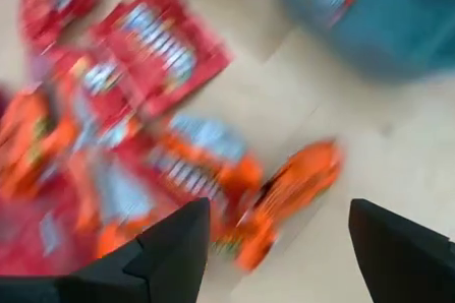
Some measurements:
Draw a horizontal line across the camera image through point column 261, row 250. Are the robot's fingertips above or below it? Above
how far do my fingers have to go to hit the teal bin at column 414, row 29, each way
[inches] Right by 3.8 in, up by 2.1 in, forward by 5.1 in
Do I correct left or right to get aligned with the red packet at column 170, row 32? Left
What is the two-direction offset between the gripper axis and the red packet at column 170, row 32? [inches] Left by 2.6 in, up by 2.1 in
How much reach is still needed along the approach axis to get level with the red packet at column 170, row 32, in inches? 5.6 in
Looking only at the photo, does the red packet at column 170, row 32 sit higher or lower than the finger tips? Higher
